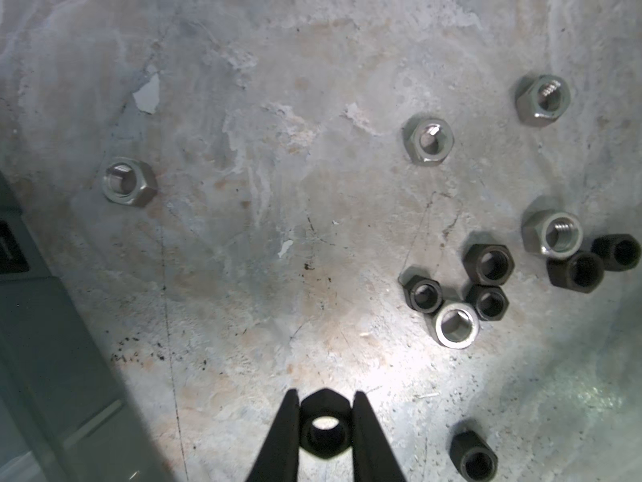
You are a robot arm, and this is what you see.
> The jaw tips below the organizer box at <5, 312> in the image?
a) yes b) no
a
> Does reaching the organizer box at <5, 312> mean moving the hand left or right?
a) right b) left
b
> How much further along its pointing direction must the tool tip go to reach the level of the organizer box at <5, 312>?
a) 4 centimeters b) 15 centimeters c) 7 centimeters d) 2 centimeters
a
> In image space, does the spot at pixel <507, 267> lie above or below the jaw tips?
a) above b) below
a
